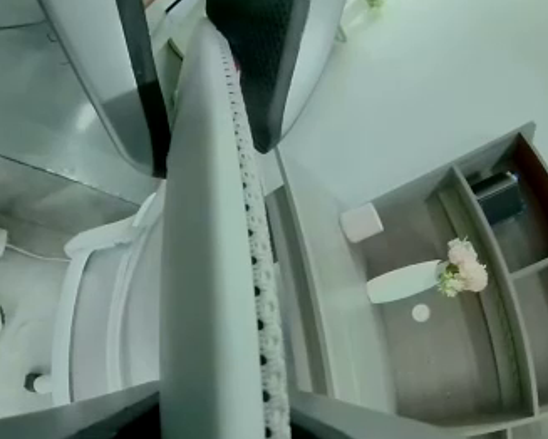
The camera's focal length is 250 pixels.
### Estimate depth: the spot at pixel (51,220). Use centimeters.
About 59.8 cm from the camera.

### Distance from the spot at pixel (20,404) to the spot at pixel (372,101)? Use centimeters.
Approximately 155.0 cm.

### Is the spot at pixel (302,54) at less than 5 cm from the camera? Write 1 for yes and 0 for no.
0

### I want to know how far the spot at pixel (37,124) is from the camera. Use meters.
Looks like 0.492 m.

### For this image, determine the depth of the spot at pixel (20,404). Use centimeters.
Around 33.4 cm.

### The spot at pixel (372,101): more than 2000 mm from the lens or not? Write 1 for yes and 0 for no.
0

